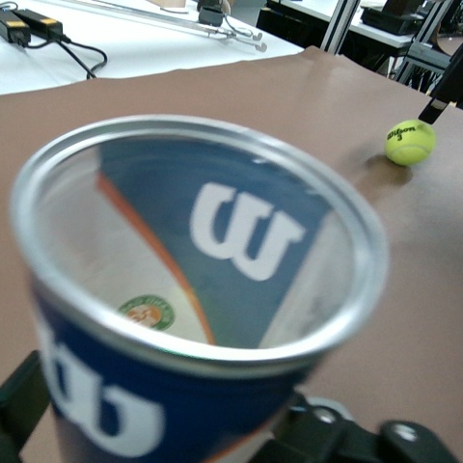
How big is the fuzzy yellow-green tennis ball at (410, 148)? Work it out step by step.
Physical span: about 6.5 cm
Opposite edges: (410, 121), (410, 164)
Span in pixels = 164 - 121 = 43 px
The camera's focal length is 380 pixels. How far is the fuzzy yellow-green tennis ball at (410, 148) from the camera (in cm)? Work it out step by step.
Depth = focal length * physical span / span in pixels = 380 * 6.5 / 43 = 57.4 cm
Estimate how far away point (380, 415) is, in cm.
27.2
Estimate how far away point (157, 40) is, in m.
0.850
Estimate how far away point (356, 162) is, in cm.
55.9
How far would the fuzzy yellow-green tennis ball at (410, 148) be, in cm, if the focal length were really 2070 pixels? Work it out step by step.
Depth = focal length * physical span / span in pixels = 2070 * 6.5 / 43 = 312.9 cm
